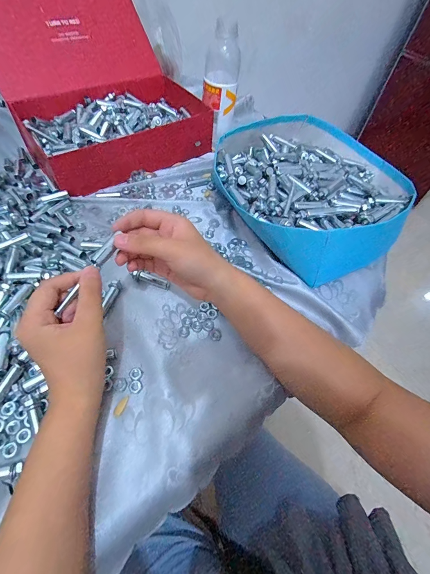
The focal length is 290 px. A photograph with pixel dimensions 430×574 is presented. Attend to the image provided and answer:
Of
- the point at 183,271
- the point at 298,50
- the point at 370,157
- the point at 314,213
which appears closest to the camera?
the point at 183,271

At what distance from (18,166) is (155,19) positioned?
0.444m

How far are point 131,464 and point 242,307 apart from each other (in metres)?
0.185

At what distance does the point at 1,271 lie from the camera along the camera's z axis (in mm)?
344

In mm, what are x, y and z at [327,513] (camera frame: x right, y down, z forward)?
(161, 326, 411)

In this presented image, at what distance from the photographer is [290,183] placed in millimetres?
398

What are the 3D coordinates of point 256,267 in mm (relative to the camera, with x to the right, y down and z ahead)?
(60, -28, 419)

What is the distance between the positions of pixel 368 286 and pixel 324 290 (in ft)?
0.263

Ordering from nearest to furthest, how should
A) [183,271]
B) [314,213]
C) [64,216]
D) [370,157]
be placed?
1. [183,271]
2. [314,213]
3. [64,216]
4. [370,157]

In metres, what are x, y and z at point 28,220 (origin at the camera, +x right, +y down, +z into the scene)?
(-0.270, -0.096, 0.414)

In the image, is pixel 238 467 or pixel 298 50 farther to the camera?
pixel 298 50

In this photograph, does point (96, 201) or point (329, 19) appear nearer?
point (96, 201)

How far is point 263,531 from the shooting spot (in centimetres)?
40.8

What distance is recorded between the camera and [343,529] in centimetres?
39.3

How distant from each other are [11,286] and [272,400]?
32.4 centimetres

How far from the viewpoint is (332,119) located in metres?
1.365

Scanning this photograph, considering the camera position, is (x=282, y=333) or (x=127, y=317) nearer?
(x=282, y=333)

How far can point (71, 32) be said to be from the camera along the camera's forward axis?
0.507m

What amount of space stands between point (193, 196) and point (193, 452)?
386 mm

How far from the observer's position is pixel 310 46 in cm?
113.4

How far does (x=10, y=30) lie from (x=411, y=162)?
4.386 feet

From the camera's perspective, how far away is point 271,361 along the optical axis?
311 mm

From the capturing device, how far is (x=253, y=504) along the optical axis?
432mm
